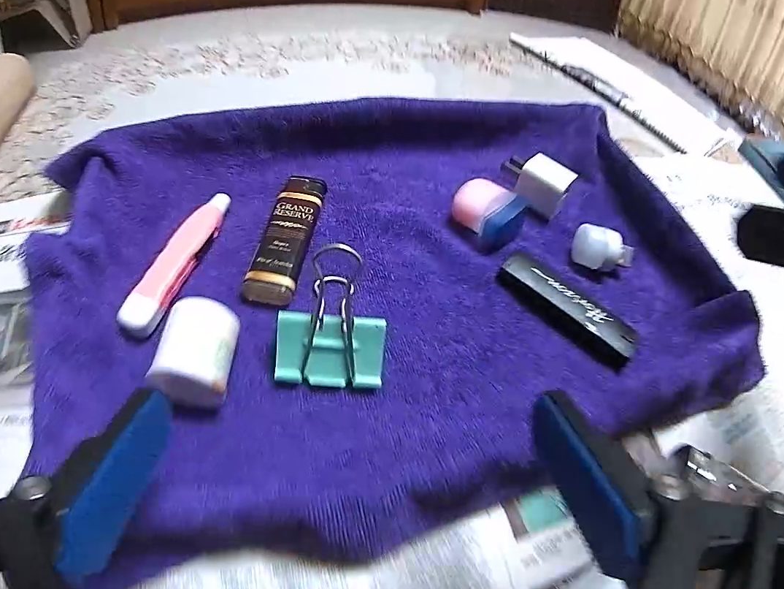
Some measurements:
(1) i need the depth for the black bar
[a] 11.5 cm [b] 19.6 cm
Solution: b
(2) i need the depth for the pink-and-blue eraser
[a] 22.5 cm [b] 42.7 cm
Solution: a
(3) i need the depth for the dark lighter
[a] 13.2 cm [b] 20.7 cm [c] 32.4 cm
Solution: b
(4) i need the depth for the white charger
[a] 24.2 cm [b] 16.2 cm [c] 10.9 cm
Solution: a
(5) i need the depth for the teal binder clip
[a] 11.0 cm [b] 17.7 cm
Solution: b
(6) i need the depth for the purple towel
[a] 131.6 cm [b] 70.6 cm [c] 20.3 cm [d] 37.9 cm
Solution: c
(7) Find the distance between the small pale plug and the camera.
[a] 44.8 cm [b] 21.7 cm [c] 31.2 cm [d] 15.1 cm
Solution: b
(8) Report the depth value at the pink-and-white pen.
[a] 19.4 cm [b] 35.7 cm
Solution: a
